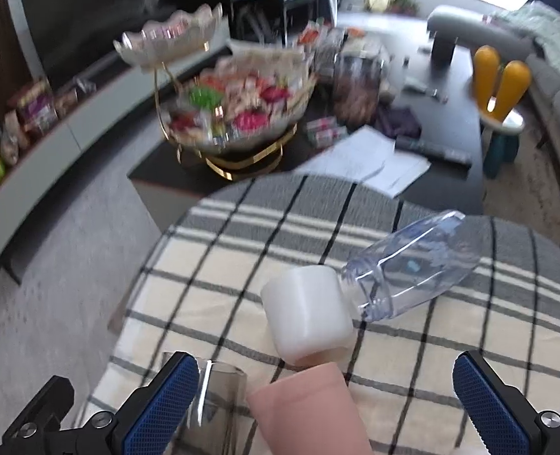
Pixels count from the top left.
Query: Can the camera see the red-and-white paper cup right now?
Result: No.
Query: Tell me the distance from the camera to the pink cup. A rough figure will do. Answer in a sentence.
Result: In camera coordinates, the pink cup has a depth of 15 centimeters.
